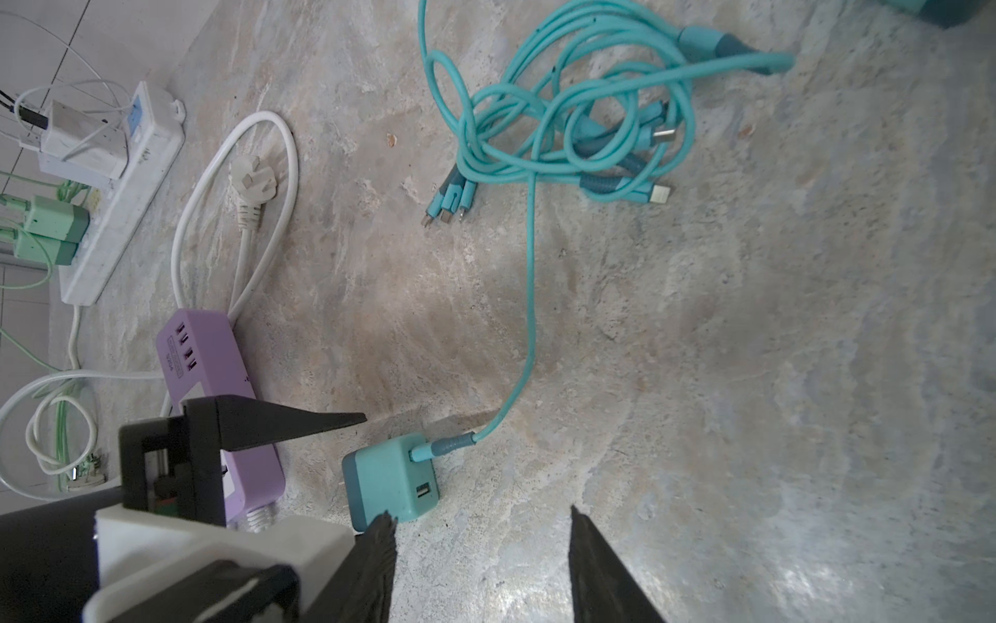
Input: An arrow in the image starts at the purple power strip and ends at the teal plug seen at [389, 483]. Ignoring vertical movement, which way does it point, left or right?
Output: right
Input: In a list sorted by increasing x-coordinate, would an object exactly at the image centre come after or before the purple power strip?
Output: after
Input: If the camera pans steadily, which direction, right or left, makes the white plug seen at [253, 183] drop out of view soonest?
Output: right
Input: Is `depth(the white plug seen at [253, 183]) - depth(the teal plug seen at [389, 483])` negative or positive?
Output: positive
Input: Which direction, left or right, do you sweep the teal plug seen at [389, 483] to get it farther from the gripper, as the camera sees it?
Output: left
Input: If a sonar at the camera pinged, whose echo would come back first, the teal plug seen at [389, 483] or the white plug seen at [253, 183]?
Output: the teal plug
